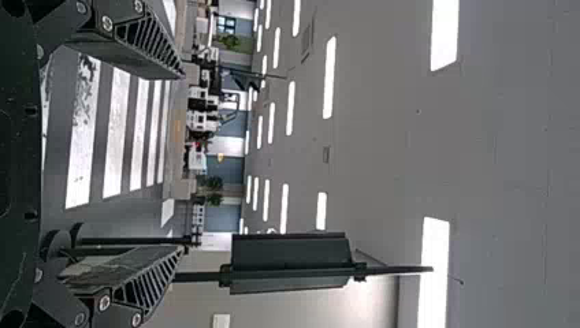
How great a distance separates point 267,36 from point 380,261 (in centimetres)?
720.5

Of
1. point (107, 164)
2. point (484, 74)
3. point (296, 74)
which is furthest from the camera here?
point (296, 74)

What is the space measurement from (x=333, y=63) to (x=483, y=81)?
268.7 centimetres

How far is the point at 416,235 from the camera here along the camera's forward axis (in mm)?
2397

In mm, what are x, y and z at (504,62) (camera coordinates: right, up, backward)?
(1284, 604, -1765)

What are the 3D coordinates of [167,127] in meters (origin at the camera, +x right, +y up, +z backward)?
(-2.334, 0.657, -5.601)

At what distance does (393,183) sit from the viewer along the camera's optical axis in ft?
9.030

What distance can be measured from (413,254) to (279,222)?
165.19 inches

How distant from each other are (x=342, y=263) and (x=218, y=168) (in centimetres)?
748.2

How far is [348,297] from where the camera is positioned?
2.396 metres

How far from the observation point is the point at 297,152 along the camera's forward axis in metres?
5.765

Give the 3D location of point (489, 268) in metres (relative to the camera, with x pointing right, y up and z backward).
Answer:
(1.195, -0.642, -1.767)

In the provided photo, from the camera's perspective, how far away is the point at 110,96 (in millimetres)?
2705

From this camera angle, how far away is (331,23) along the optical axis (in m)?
4.495

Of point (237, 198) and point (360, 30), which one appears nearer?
point (360, 30)

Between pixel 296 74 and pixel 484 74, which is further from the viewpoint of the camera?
pixel 296 74

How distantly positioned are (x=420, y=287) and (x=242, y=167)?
23.787 feet

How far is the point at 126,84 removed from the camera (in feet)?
10.283

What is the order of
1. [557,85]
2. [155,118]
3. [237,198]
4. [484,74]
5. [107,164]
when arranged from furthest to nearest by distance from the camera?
[237,198] → [155,118] → [107,164] → [484,74] → [557,85]

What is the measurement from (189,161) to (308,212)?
341.7 centimetres

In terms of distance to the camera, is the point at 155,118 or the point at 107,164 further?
the point at 155,118

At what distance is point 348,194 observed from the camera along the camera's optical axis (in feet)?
11.826

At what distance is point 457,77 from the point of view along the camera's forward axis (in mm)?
2095
